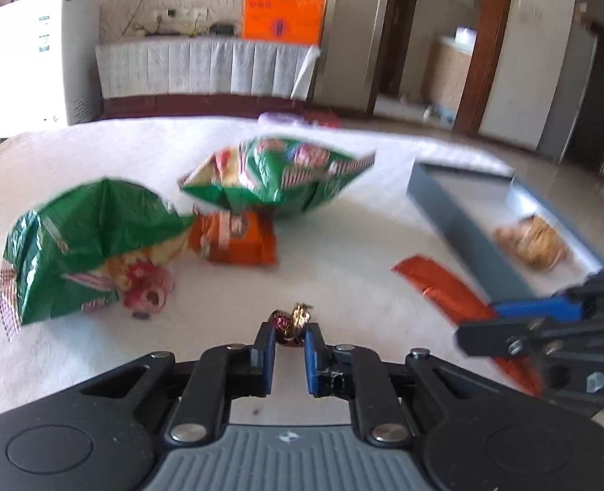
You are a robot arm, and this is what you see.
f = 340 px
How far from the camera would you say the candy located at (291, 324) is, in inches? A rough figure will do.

The z-distance from the camera to the candy located at (291, 324) is 6 in.

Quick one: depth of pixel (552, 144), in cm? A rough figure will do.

Seen from the camera, pixel (552, 144) lies at a depth of 267 cm.

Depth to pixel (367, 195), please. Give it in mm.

Relative to the camera, pixel (367, 195) sits at a depth of 362 mm.

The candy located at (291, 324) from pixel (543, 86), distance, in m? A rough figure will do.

Taking depth into account, the candy located at (291, 324) and pixel (543, 86) are 3.40 m apart.

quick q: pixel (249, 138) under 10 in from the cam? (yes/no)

No.

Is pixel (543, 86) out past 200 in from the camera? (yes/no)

No.

